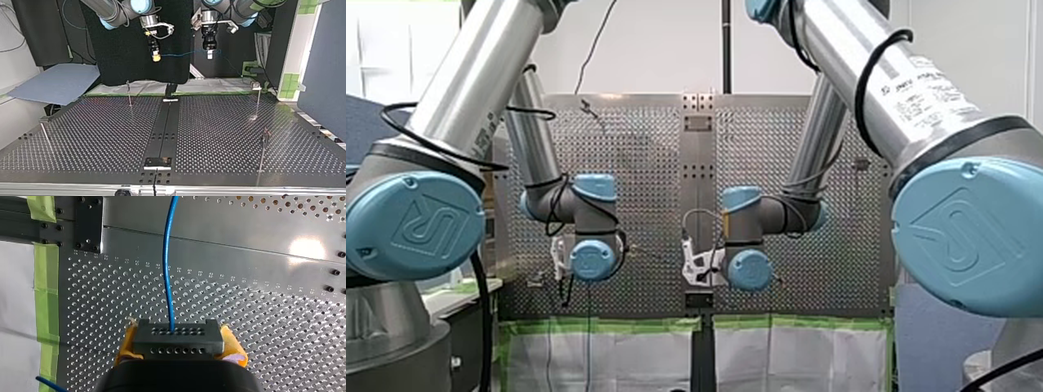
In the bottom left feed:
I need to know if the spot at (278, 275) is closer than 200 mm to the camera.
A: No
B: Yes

A

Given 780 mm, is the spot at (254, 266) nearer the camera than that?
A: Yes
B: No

A

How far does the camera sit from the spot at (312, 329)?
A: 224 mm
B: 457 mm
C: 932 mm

B

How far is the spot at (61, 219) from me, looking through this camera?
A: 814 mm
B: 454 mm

B

